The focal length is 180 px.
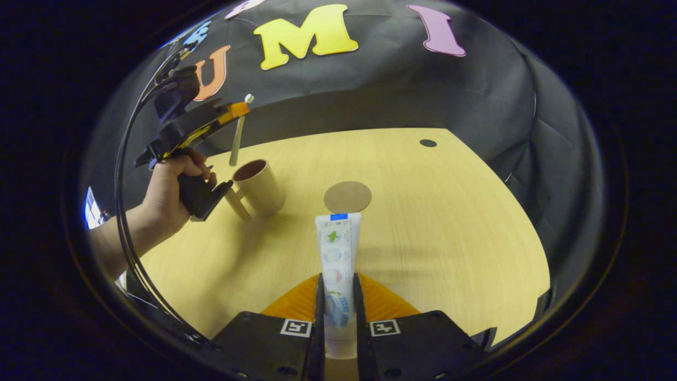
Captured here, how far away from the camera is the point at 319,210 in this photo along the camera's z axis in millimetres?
327

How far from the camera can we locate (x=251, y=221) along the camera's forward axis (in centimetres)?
33.0

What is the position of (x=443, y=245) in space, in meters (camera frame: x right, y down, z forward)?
(0.161, 0.089, 0.227)

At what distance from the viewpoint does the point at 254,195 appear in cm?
30.0

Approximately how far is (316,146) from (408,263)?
18.54 inches

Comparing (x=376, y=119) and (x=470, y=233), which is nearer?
(x=470, y=233)

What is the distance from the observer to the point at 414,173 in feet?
1.234

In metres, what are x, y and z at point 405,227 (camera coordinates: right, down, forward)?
(0.108, 0.065, 0.267)

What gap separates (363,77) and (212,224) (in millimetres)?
646

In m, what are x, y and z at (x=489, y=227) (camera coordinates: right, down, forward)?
(0.271, 0.063, 0.228)

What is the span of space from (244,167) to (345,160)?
0.248 meters

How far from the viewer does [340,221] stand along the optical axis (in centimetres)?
14.0

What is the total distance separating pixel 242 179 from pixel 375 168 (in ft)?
0.956

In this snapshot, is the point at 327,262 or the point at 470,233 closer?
the point at 327,262

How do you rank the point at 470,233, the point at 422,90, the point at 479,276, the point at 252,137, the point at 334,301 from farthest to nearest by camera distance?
the point at 252,137
the point at 422,90
the point at 470,233
the point at 479,276
the point at 334,301

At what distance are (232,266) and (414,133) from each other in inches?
25.72

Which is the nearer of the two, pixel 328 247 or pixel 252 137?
pixel 328 247

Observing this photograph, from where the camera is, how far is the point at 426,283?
0.186 meters

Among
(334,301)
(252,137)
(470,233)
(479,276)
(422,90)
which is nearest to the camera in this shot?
(334,301)

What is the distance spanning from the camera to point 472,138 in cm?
55.9

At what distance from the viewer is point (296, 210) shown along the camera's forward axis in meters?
0.338

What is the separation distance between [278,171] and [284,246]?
0.875 feet

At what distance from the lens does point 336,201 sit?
0.338m
